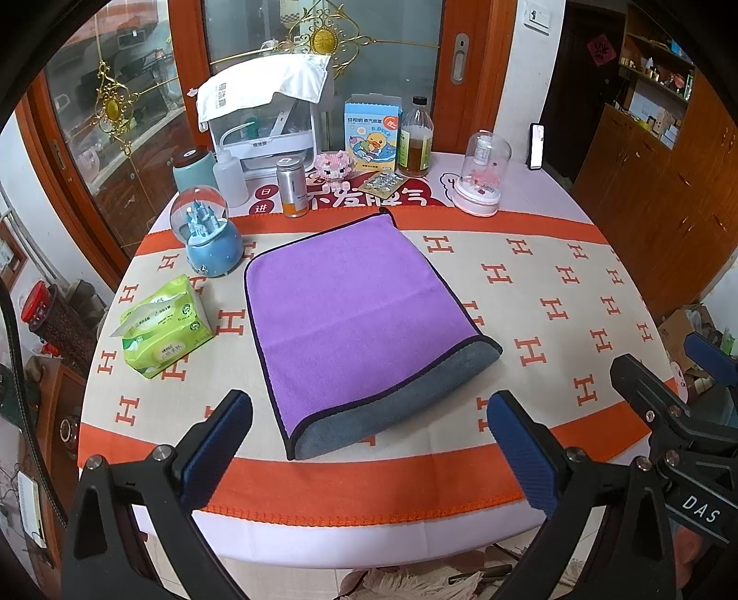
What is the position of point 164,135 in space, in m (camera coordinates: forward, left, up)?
(1.263, 1.369, 1.198)

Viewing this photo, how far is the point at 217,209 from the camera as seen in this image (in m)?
0.381

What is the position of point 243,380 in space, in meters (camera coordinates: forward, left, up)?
(0.341, 0.162, -0.089)

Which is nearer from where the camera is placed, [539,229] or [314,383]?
[314,383]

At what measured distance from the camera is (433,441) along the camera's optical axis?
0.305m

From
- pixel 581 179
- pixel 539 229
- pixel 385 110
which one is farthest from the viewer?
pixel 581 179

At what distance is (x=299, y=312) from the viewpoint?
0.397 m

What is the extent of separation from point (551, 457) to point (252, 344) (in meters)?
0.377

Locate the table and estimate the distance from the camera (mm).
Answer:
[446, 486], 273 mm

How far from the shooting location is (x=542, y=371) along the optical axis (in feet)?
1.157

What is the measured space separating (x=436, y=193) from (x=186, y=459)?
0.645 meters

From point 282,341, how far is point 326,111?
59.7 cm

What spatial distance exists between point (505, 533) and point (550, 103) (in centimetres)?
358.9

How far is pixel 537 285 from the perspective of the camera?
17.51 inches

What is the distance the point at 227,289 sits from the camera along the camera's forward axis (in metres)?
0.424

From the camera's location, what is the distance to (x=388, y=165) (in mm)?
618

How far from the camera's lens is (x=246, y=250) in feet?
1.553

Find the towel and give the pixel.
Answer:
(351,318)

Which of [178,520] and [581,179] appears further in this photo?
[581,179]
